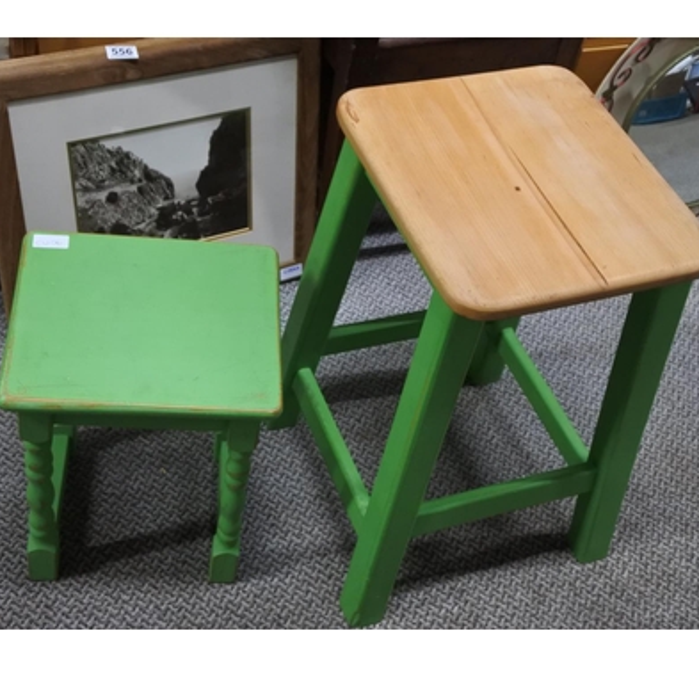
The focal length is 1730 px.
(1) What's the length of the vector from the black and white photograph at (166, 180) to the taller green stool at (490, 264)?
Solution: around 70 centimeters
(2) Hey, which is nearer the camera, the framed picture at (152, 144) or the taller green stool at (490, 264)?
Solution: the taller green stool
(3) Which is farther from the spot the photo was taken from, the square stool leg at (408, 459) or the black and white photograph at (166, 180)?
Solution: the black and white photograph
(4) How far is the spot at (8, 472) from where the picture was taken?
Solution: around 228 centimeters
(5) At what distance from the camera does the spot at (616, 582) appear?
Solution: around 224 centimeters
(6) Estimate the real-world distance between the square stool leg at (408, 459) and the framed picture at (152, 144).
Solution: around 64 centimeters
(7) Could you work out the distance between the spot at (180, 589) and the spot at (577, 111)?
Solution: around 77 centimeters
